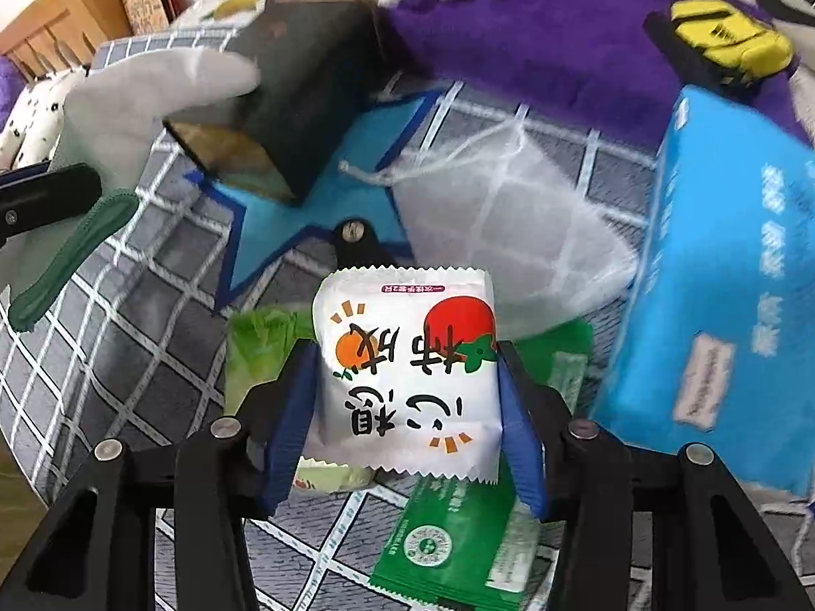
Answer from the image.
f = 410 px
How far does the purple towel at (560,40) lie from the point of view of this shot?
0.240 metres
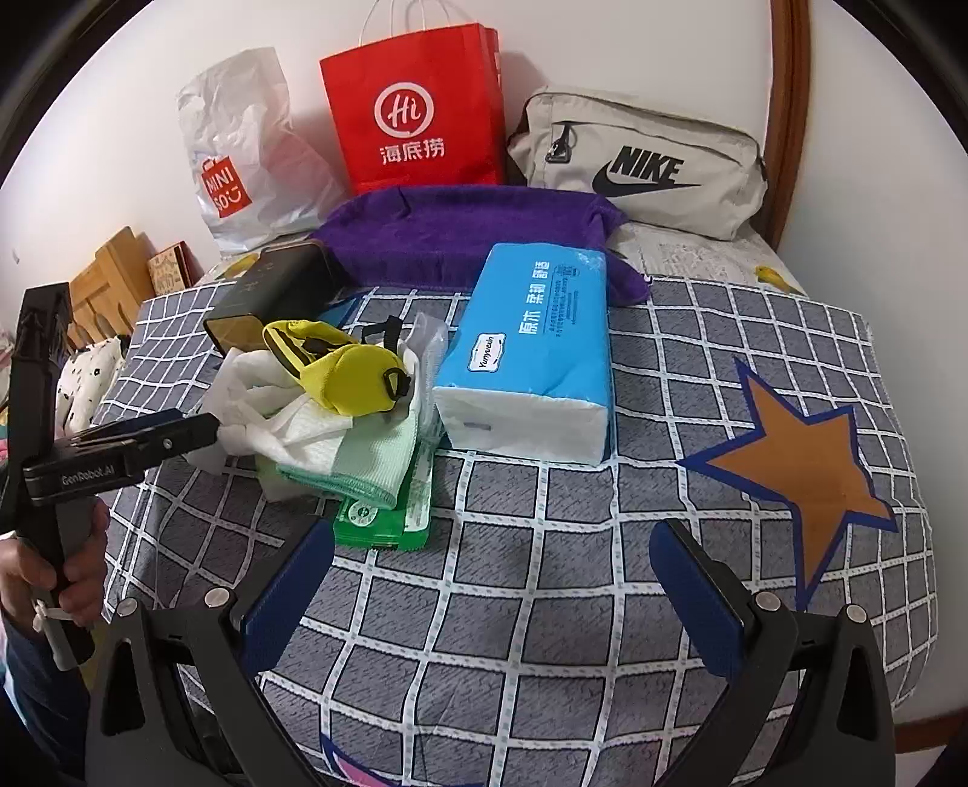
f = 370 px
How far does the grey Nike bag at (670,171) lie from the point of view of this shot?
0.351 metres
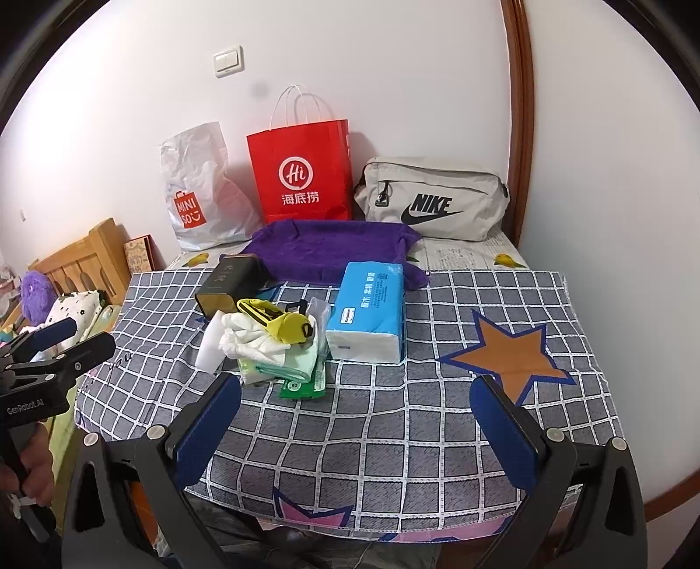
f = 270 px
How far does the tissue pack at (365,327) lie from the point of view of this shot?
0.313 metres
